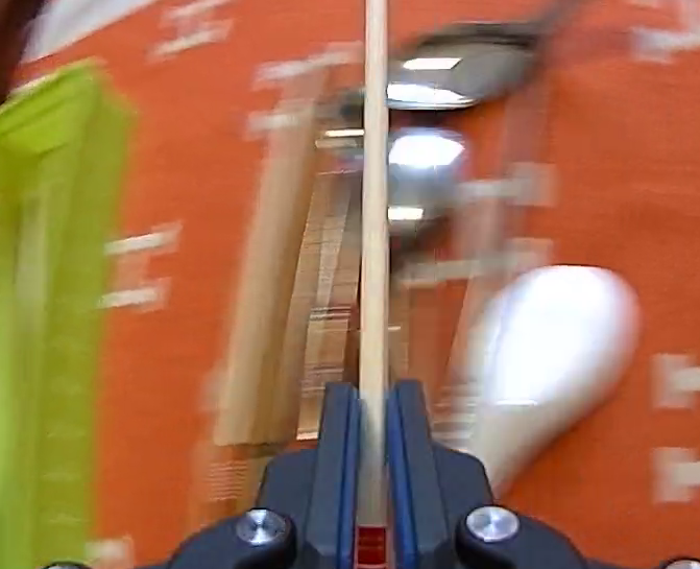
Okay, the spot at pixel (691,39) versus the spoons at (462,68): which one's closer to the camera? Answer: the spot at pixel (691,39)
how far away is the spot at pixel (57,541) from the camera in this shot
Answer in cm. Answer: ~25 centimeters
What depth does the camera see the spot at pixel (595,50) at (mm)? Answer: ~216 millimeters
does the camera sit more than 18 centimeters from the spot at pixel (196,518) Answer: yes
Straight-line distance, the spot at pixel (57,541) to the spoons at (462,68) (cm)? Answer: ~27 centimeters
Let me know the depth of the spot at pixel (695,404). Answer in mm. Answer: ~170 millimeters
